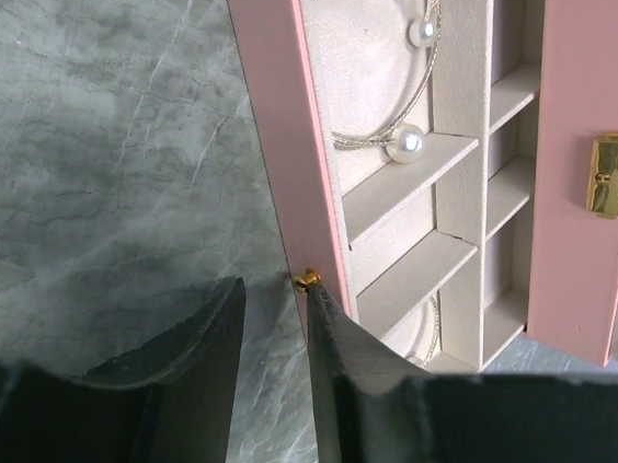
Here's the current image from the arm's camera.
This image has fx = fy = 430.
Query: Work out which of point 564,266 and point 1,307 is closer to the camera.
Result: Point 1,307, it seems.
Query: For this image, determine the depth of point 570,401. Give it in cm.
Result: I'd say 3.3 centimeters.
Query: how far between point 36,60 and point 43,177
Give it in cm.
Result: That's roughly 2.7 centimeters.
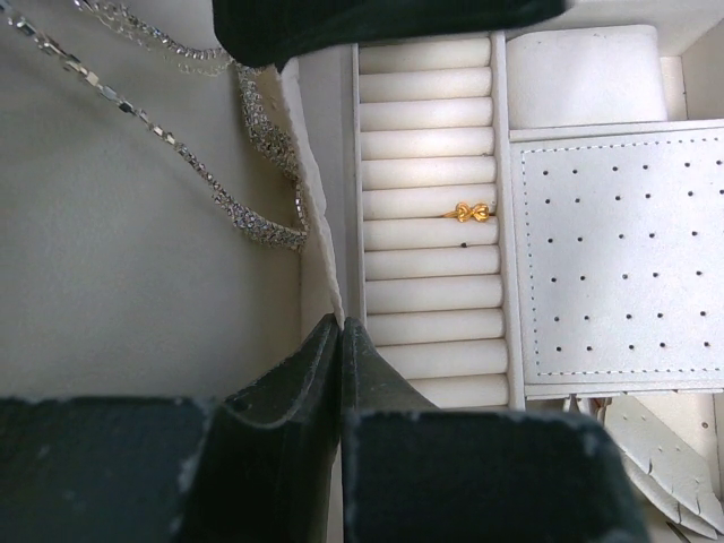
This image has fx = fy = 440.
Query: Work out which of point 545,284 and point 454,18 is closer to the camera.
Result: Point 454,18, it seems.
Query: For this image, determine the depth of point 320,79. Give it in cm.
Result: I'd say 19.0 centimeters.
Query: how far between point 571,197 and point 545,284
Give it in cm.
Result: That's roughly 3.8 centimeters.
